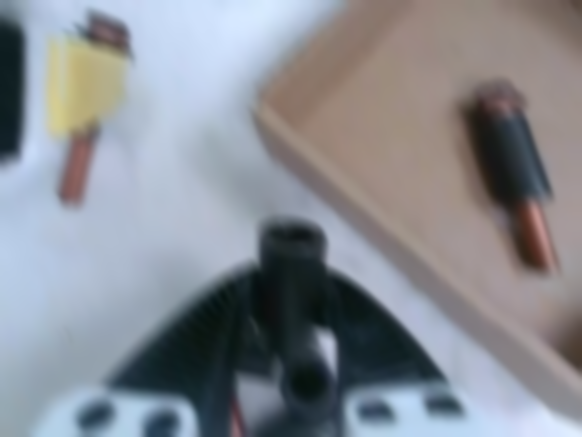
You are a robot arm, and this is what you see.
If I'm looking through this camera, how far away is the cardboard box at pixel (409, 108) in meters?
0.176
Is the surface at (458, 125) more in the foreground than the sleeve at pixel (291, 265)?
no
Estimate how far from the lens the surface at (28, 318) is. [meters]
0.159
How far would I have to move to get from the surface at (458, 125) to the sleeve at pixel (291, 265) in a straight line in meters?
0.110
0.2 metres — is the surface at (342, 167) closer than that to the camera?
yes
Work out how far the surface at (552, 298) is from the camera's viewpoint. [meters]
0.164
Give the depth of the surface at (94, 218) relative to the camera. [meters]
0.167
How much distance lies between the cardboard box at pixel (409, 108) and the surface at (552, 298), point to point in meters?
0.096
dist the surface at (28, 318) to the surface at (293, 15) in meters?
0.167
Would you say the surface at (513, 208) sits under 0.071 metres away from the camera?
no
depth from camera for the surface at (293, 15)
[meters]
0.184
